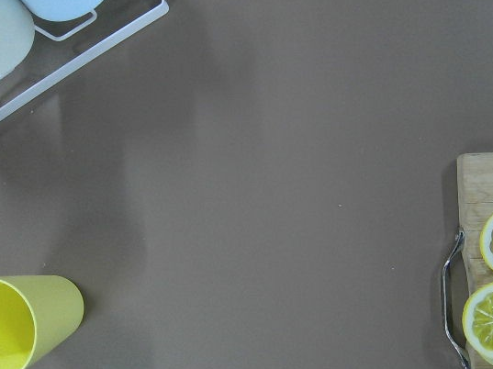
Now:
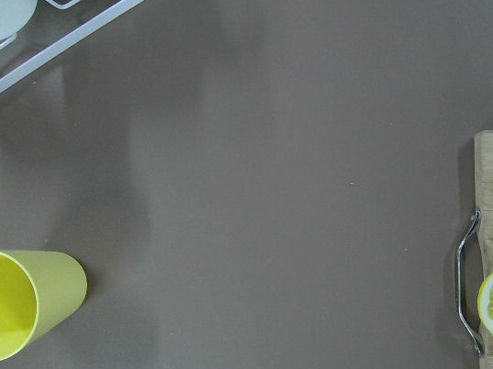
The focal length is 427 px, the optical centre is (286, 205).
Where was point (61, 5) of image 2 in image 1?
[58, 38]
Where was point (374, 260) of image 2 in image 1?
[362, 279]
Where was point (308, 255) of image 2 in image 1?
[298, 275]
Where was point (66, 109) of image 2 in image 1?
[63, 137]
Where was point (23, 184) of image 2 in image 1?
[21, 210]
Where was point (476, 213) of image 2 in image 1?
[459, 233]
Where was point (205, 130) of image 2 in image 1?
[197, 156]
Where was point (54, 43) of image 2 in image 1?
[51, 73]
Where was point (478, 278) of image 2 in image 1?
[463, 296]
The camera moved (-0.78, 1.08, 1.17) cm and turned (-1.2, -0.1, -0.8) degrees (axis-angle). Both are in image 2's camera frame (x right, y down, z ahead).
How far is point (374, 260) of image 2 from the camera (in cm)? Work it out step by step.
Match in image 1: (362, 279)
Lens distortion: small
Without the rotation = (362, 279) rotated by (1.2, 0.1, 0.8) degrees = (362, 271)
Disparity in x = 362 - 374 = -12 px
Pixels from centre = 362 - 286 = 76 px
Depth = (focal length · move right - pixels from centre · move ahead) / disparity = (427 · (-0.78) - 76 · 1.17) / (-12) = (-333.06 - 88.92) / (-12) = -421.98 / (-12) = 35.2 cm
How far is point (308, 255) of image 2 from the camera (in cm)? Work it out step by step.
Match in image 1: (298, 275)
Lens distortion: small
Without the rotation = (298, 275) rotated by (1.2, 0.1, 0.8) degrees = (298, 266)
Disparity in y = 266 - 255 = 11 px
Pixels from centre = 266 - 205 = 61 px
Depth = (focal length · move down - pixels from centre · move ahead) / disparity = (427 · 1.08 - 61 · 1.17) / 11 = (461.16 - 71.37) / 11 = 389.79 / 11 = 35.4 cm
